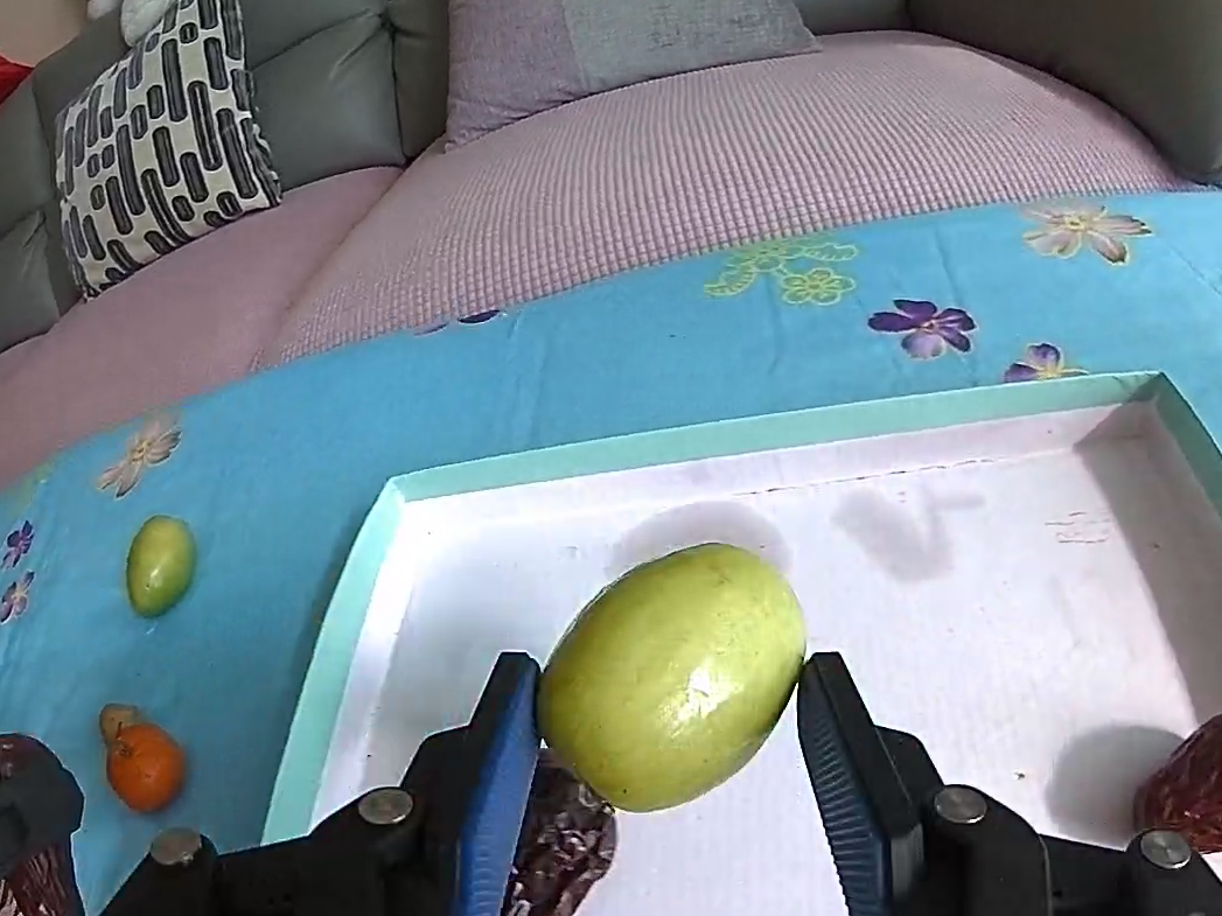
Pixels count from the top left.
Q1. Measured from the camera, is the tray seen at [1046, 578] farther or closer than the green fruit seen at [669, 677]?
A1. farther

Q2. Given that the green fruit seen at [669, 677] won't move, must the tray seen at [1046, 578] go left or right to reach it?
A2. left

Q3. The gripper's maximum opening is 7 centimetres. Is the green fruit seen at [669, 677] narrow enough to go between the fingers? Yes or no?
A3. yes

